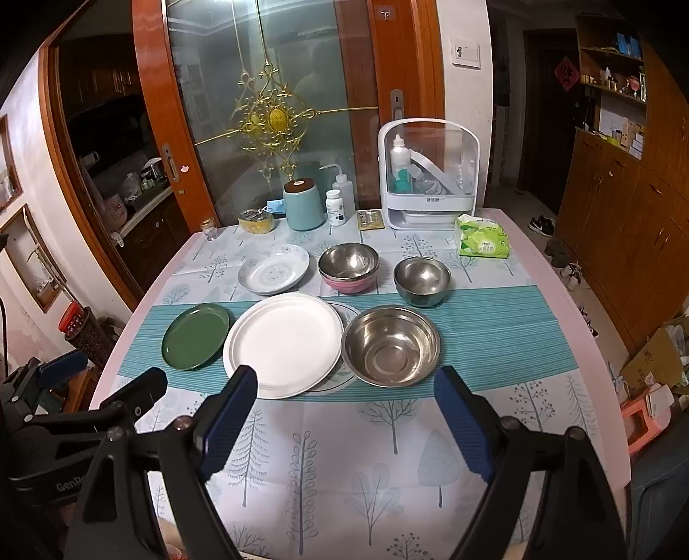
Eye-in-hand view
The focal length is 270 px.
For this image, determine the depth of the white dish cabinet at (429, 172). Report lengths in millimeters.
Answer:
562 mm
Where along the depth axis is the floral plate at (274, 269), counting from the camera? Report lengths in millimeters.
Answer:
621 mm
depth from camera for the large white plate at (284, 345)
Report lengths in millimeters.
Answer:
466 mm
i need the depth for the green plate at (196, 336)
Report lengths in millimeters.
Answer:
494 mm
